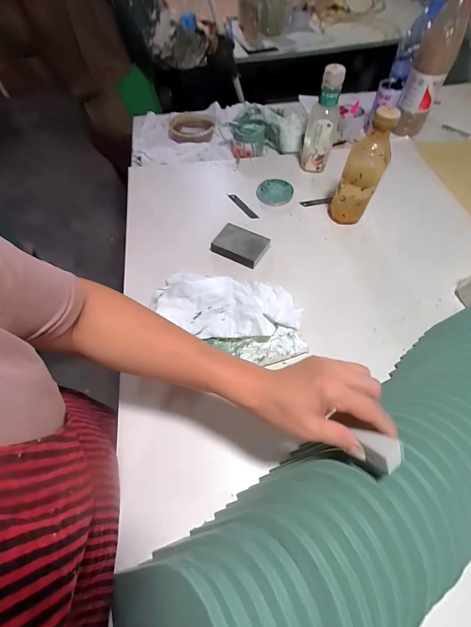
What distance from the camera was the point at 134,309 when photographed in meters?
0.303

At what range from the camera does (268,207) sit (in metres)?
0.654

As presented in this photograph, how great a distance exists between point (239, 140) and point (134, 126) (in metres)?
0.368

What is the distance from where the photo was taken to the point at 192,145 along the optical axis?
80.5 cm

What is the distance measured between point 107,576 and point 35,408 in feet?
0.746

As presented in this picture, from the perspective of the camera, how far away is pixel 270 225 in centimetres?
64.1

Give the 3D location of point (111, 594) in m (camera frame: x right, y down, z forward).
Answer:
(-0.131, 0.297, 0.306)

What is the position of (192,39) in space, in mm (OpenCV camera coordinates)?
(-129, -824, 870)

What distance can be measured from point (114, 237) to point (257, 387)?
71.40 inches

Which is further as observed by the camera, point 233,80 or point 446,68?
point 233,80

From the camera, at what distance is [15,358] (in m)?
0.210

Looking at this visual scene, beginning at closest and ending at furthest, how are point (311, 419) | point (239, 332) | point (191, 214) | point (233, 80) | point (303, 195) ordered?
point (311, 419) → point (239, 332) → point (303, 195) → point (191, 214) → point (233, 80)

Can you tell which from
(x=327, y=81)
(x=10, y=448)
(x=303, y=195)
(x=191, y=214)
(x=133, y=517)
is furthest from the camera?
(x=191, y=214)

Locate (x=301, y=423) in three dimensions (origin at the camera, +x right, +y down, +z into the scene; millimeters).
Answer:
(60, 100, 262)

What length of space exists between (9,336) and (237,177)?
649 millimetres

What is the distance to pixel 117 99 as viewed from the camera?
3.136 feet

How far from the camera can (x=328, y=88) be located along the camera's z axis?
566mm

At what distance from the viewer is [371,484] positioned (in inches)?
10.75

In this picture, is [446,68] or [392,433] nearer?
[392,433]

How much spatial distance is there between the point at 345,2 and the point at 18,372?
6.145 ft

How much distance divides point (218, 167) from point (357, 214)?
35.9cm

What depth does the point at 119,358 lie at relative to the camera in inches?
11.52

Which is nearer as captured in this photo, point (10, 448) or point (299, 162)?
point (10, 448)
